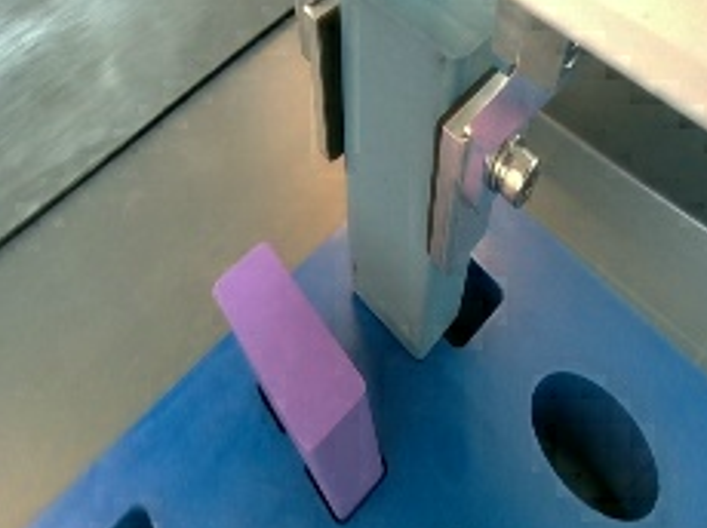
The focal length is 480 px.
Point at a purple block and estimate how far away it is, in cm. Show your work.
Position in the image: (302, 376)
Endpoints: (267, 401), (347, 356)
Apparent size = √((347 - 267)² + (401 - 356)²) = 92 px
True size ≈ 2.4 cm
Depth = focal length · true size / apparent size = 480 · 2.4 / 92 = 12.5 cm
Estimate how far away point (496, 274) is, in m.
0.200
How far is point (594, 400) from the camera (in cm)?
18.2
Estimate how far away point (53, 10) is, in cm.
31.2
